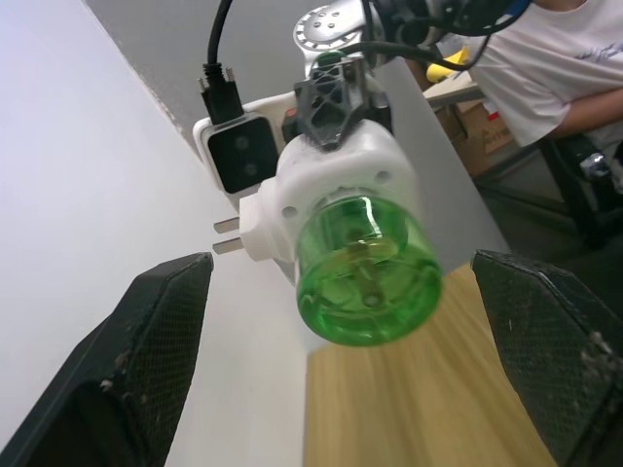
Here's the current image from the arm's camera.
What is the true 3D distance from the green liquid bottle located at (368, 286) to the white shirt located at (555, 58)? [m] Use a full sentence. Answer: Measured point to point, the green liquid bottle located at (368, 286) and the white shirt located at (555, 58) are 0.967 meters apart.
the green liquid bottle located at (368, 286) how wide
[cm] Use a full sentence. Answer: Measured across, the green liquid bottle located at (368, 286) comes to 4.1 centimeters.
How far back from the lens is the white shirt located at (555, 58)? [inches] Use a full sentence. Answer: Seen from the camera, the white shirt located at (555, 58) lies at a depth of 32.4 inches.
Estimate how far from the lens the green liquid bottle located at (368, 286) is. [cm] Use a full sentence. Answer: Measured from the camera, the green liquid bottle located at (368, 286) is 10.9 centimeters away.
